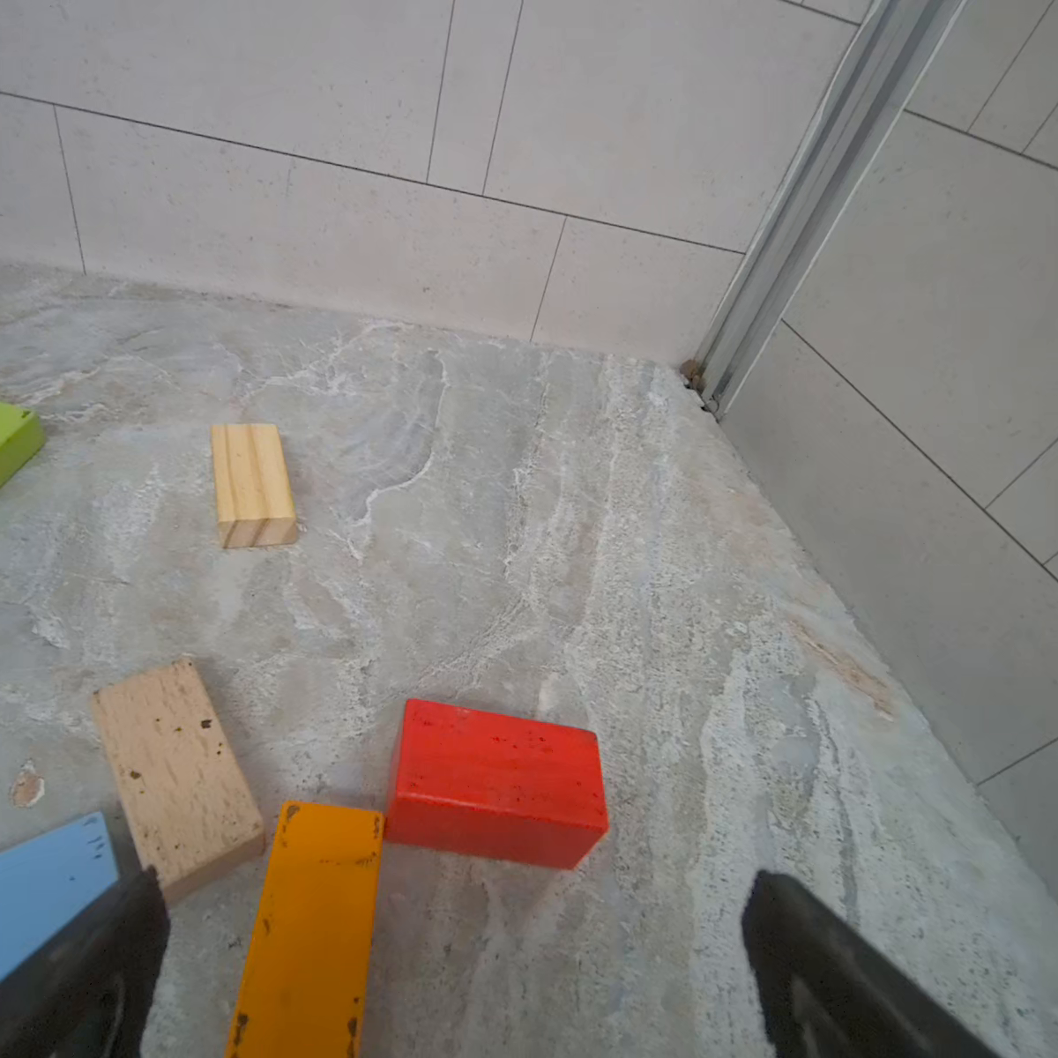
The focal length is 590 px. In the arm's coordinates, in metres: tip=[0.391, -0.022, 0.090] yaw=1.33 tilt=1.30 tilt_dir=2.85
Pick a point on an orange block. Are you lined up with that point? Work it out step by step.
Orange block: at (308, 960)
Going straight down, the gripper lands at: (383, 1039)
Offset right in the picture: about -0.021 m
Offset up in the picture: about 0.011 m
Picture right, in the arm's axes = (cos(yaw), sin(yaw)) = (cos(1.33), sin(1.33)) = (0.238, 0.971)
Picture up, in the arm's axes = (-sin(yaw), cos(yaw)) = (-0.971, 0.238)
Move = offset right * picture right + offset up * picture up = -0.021 * (0.238, 0.971) + 0.011 * (-0.971, 0.238) = (-0.016, -0.018) m
Goal = tip + move = (0.391, -0.022) + (-0.016, -0.018) = (0.375, -0.040) m
Distance to move = sqrt((-0.016)^2 + (-0.018)^2) = 0.024 m
Lined up (within 0.02 m)? 0.024 >= 0.02, so no
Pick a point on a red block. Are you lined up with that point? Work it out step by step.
Red block: at (495, 780)
Going straight down, the gripper lands at: (383, 1039)
Offset right in the picture: about 0.024 m
Offset up in the picture: about 0.050 m
Picture right, in the arm's axes = (cos(yaw), sin(yaw)) = (cos(1.33), sin(1.33)) = (0.238, 0.971)
Picture up, in the arm's axes = (-sin(yaw), cos(yaw)) = (-0.971, 0.238)
Move = offset right * picture right + offset up * picture up = 0.024 * (0.238, 0.971) + 0.050 * (-0.971, 0.238) = (-0.043, 0.035) m
Goal = tip + move = (0.391, -0.022) + (-0.043, 0.035) = (0.348, 0.013) m
Distance to move = sqrt((-0.043)^2 + 0.035^2) = 0.055 m
Lined up (within 0.02 m)? 0.055 >= 0.02, so no
